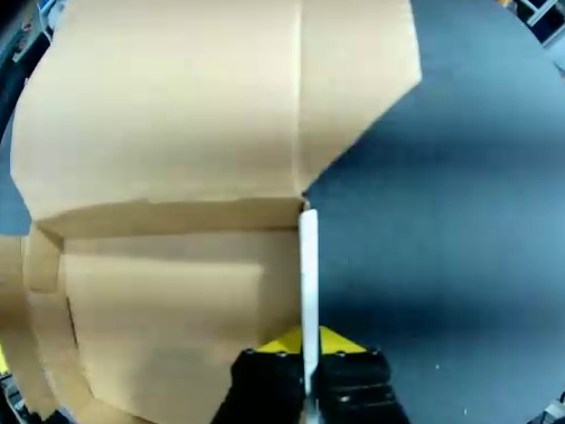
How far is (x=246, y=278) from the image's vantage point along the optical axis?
0.109 meters

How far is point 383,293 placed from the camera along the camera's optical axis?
0.105m

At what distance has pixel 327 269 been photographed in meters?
0.110

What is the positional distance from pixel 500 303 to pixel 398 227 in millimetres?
98

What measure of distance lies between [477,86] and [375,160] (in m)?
0.131

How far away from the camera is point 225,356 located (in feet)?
0.340

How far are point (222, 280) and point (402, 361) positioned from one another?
4.24 inches

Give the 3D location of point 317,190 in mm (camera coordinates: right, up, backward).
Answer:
(17, 11, -117)

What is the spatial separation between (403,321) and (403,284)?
21mm

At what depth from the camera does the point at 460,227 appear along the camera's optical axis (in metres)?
0.106

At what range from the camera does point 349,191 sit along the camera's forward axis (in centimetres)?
11.5

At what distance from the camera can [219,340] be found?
0.344 ft

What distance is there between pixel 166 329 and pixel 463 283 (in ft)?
0.571

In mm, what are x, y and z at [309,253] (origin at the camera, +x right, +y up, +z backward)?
(9, -14, -77)

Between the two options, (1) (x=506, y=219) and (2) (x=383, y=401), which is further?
(1) (x=506, y=219)

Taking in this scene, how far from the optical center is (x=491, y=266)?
0.100 metres

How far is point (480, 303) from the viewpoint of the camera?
97mm

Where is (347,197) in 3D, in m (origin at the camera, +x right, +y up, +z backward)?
(0.032, 0.008, -0.115)

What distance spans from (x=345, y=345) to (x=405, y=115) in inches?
5.07

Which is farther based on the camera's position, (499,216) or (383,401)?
(499,216)

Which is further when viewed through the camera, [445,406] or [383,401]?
[445,406]
